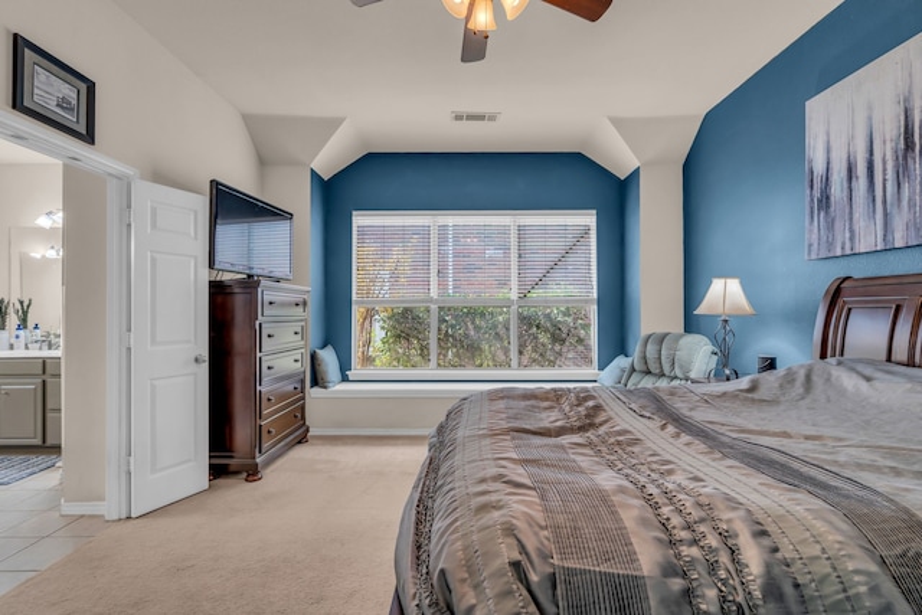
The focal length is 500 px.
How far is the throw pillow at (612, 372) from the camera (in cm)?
449.2
